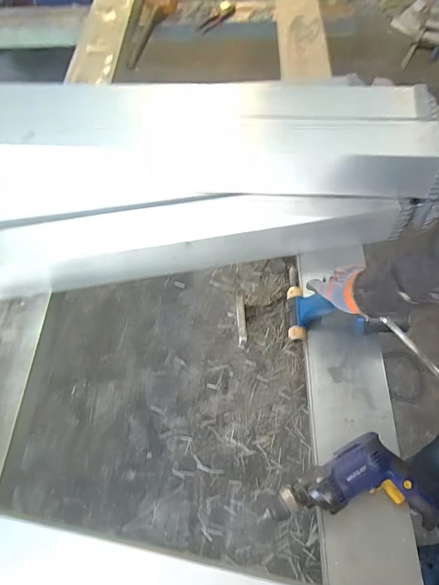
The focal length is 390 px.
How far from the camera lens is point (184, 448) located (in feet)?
4.20

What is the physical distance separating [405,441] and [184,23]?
162.8 centimetres

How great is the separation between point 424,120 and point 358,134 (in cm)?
12.8

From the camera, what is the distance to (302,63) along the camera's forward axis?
4.112ft

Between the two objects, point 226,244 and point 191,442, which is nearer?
point 226,244

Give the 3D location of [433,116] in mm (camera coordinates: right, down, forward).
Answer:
(421, -333, 760)

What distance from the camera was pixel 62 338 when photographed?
1.52 metres

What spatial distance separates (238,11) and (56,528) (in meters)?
1.67

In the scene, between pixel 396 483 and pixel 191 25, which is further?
pixel 191 25

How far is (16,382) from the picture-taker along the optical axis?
81.1 centimetres

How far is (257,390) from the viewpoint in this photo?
1352mm

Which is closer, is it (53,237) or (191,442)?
(53,237)

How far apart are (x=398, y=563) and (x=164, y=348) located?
43.42 inches

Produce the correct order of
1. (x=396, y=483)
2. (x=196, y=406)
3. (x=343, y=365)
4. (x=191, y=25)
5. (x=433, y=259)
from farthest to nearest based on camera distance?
1. (x=191, y=25)
2. (x=196, y=406)
3. (x=343, y=365)
4. (x=396, y=483)
5. (x=433, y=259)

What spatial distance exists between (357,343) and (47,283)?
661mm

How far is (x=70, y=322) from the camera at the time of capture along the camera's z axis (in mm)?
1551

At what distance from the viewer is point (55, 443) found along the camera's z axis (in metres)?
1.39

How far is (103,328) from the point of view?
1.57m

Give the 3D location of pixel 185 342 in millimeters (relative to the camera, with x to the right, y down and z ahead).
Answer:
(-118, 207, 1501)

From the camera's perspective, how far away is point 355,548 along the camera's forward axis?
1.804 ft

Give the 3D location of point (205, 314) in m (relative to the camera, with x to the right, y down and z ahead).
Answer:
(-0.042, 0.106, 1.563)

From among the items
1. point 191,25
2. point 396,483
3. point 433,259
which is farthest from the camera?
point 191,25

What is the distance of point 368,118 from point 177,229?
43.3cm
